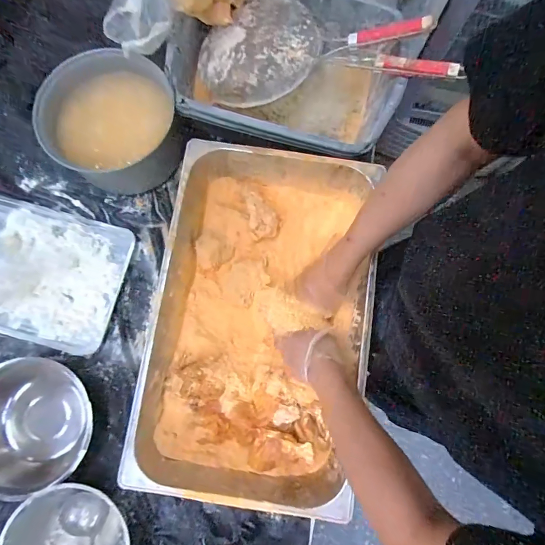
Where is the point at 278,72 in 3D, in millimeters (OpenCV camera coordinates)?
(10, -331, 595)

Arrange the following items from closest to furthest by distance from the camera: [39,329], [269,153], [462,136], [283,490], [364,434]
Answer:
[462,136], [364,434], [283,490], [269,153], [39,329]

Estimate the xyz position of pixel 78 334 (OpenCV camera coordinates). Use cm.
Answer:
(-35.3, 11.4, 65.2)

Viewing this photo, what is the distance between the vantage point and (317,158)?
0.583 m

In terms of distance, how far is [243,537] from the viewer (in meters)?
0.616

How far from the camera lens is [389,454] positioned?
41.1cm

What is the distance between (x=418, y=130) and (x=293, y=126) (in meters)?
0.245

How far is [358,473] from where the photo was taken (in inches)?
15.52

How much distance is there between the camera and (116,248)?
0.685 meters

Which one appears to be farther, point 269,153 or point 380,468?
point 269,153

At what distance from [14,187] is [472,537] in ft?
2.870

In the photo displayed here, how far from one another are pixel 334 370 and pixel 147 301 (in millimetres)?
379

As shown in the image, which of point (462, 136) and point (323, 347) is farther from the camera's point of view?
point (323, 347)

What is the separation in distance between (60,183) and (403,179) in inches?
25.38

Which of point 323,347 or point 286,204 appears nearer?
point 323,347

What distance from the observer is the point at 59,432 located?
64.7cm

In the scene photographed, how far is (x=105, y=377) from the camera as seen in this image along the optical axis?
0.654 m

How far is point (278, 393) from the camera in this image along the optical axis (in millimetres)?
593

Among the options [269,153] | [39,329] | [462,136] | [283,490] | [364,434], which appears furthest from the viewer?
[39,329]

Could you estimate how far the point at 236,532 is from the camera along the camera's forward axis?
0.619 meters

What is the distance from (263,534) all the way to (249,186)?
2.019 ft

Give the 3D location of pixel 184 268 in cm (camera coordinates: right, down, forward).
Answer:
(-14.7, -0.6, 59.7)

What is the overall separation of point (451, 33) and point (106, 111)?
961mm
